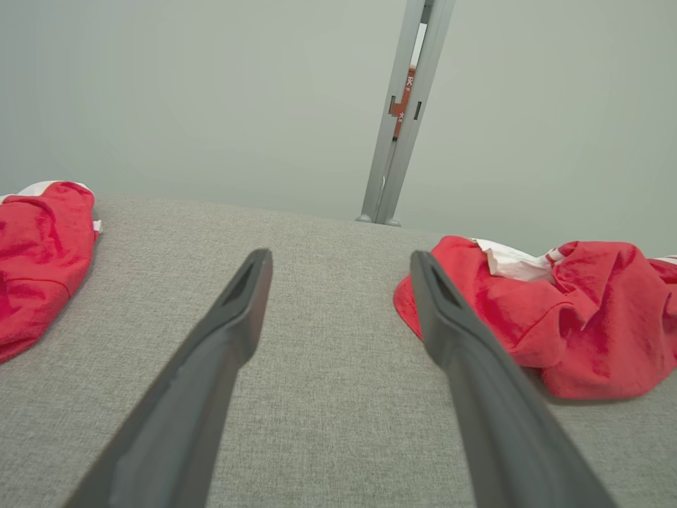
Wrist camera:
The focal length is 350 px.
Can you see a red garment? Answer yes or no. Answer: Yes
